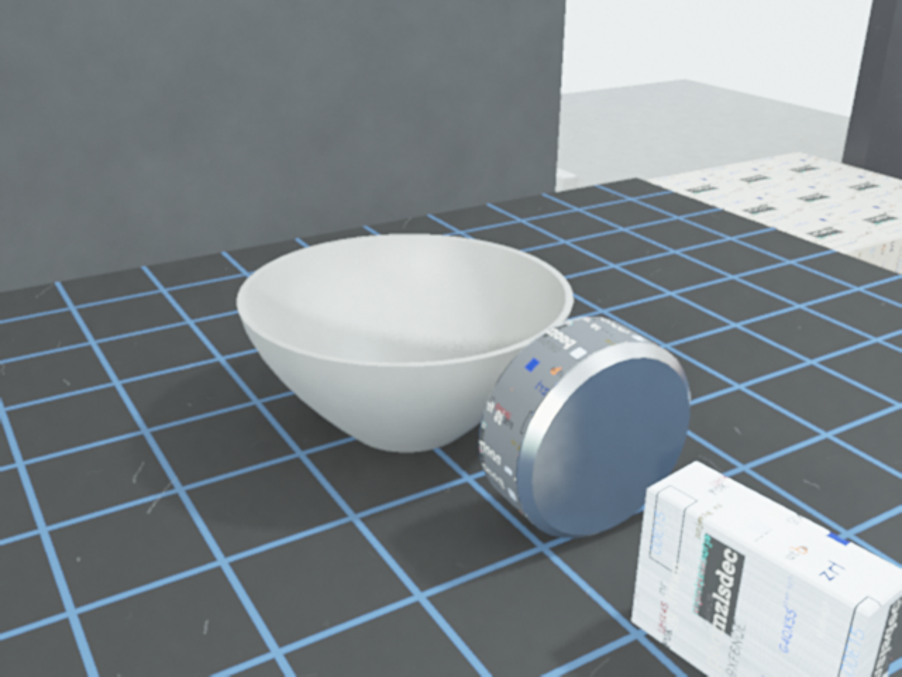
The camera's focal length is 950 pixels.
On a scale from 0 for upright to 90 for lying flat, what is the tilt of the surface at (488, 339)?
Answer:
38°
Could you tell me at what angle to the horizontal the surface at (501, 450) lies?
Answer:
85°
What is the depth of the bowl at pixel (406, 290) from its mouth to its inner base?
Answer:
63 millimeters
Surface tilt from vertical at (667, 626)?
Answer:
0°
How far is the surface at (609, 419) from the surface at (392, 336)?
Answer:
172 millimeters
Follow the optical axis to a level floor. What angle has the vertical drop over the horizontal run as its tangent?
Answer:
26°
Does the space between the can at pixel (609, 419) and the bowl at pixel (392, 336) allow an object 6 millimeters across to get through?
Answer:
Yes
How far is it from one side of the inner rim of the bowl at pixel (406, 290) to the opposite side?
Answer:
147 millimeters
